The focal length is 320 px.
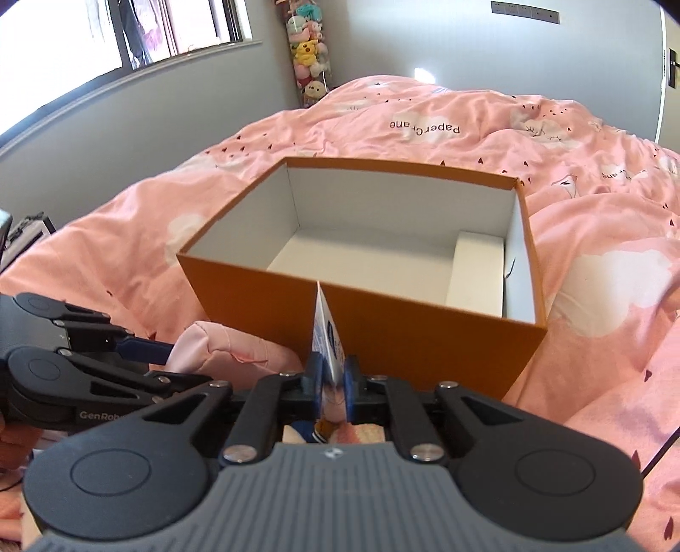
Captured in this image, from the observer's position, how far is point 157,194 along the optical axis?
0.435m

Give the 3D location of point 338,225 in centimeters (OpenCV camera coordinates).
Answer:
(0.5, -8.6, 45.1)

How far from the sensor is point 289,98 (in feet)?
6.815

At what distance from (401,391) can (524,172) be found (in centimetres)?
57.6

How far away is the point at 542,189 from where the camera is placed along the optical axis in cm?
43.8

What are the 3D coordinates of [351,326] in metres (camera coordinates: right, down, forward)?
(0.011, 0.030, 0.232)

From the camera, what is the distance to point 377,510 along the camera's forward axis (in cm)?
4.2

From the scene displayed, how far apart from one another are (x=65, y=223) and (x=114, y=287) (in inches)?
49.77

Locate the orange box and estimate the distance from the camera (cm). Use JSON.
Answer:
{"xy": [383, 336], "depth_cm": 22.5}

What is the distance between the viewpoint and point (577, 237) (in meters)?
0.299

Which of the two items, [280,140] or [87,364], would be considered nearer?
[87,364]

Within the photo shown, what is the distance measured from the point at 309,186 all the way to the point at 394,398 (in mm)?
378

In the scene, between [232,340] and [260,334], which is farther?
[260,334]

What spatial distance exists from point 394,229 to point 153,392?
35.1 cm

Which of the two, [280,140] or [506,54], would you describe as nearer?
[280,140]

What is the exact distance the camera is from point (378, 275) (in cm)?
38.2

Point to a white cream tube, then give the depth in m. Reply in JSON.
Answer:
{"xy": [325, 336], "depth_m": 0.130}

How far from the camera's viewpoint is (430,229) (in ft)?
1.299

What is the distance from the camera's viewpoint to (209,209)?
1.484 ft
